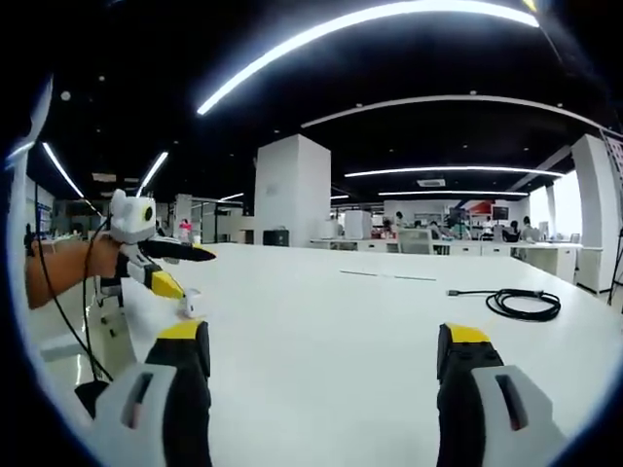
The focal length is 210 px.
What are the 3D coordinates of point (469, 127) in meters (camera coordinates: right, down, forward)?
(2.649, -1.983, 2.593)

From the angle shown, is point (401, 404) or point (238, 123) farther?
point (238, 123)

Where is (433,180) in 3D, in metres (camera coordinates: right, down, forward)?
(2.973, -1.537, 4.784)

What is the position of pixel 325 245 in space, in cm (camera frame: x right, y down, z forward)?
(4.7, 12.9, 332.2)

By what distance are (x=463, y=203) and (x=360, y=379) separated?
6.453 metres

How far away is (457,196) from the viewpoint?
195.32 inches

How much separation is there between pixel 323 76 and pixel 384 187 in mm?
3920

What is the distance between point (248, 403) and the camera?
11.1 centimetres

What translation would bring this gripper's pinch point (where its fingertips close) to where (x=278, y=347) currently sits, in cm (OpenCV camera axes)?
(-6.1, 6.9, 7.6)

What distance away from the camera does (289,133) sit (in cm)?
342.6

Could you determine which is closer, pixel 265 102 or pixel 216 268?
pixel 216 268

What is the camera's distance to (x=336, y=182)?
5457 mm

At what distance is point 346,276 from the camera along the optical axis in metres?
0.577

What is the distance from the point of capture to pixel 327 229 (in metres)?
3.209

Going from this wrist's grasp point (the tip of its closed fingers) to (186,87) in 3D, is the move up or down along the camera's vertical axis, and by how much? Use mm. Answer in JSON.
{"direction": "up", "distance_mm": 2098}

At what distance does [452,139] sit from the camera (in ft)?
10.361

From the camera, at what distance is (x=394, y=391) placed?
12.7 centimetres

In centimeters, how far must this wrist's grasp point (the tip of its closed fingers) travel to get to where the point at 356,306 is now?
22.5

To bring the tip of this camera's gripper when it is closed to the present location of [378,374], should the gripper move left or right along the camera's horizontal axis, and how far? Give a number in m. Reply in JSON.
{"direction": "right", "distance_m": 0.040}

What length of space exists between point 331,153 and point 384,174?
1.569 metres

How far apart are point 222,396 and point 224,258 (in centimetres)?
88.5

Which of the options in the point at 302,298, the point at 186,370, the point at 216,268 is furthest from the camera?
the point at 216,268

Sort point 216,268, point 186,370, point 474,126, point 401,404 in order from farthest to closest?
point 474,126 → point 216,268 → point 401,404 → point 186,370

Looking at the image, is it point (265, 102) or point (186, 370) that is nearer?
point (186, 370)

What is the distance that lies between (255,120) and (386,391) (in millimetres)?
3697

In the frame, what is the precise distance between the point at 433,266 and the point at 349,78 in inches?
99.33

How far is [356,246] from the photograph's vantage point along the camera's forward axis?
9.433ft
